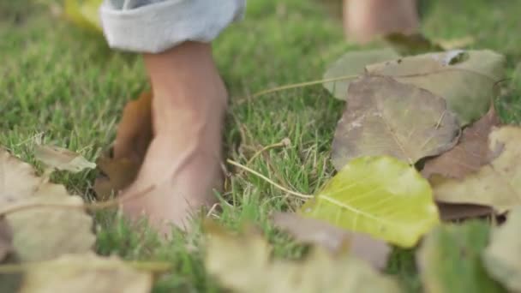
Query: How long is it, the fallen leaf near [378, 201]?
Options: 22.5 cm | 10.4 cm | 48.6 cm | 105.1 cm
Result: 10.4 cm
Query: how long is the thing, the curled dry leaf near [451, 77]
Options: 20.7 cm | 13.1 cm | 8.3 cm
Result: 13.1 cm
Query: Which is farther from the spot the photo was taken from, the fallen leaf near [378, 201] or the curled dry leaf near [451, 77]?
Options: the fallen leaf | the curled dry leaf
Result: the curled dry leaf
